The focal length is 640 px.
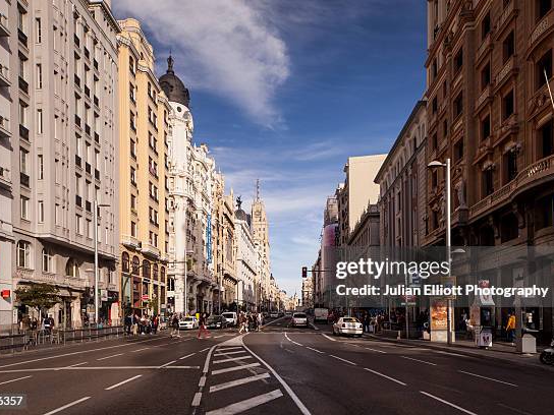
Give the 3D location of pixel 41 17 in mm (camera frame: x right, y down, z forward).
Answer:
(-17363, -13987, 46818)

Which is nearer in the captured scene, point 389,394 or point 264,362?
point 389,394

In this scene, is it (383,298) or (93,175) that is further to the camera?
(383,298)

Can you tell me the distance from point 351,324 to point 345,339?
363 cm

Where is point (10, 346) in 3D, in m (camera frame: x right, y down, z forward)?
(-13.23, 6.91, 31.56)

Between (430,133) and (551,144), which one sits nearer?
(551,144)

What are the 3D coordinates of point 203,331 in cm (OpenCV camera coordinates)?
(-609, 1020, 5257)

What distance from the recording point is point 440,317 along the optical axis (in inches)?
1526

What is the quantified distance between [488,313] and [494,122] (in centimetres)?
1256

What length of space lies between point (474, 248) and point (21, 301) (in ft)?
97.1

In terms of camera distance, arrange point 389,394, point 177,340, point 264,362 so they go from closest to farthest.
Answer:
1. point 389,394
2. point 264,362
3. point 177,340

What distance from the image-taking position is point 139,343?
39.4 m

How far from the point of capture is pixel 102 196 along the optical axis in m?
59.3

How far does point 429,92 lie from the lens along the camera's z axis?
58.3 meters

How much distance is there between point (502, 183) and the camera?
127 feet

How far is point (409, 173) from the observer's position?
69.8 meters

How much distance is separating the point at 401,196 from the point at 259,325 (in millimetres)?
23948

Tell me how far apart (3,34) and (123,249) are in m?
30.0

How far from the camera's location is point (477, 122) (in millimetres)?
44266

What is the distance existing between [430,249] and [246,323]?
20.5 m

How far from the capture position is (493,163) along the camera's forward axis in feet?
133

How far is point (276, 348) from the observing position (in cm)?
3161

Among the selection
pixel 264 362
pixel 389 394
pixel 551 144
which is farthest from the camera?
pixel 551 144
